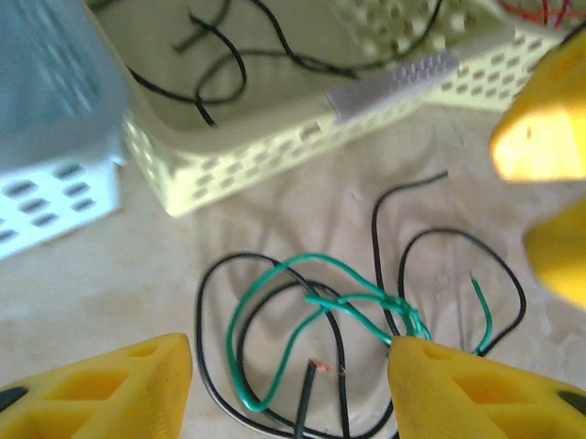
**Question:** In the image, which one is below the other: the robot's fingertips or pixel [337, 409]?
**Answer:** pixel [337, 409]

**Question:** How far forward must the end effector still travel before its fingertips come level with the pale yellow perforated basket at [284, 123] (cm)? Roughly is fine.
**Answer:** 5

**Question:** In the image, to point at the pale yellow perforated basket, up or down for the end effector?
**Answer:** up

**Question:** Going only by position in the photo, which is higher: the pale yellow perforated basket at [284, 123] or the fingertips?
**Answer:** the pale yellow perforated basket at [284, 123]

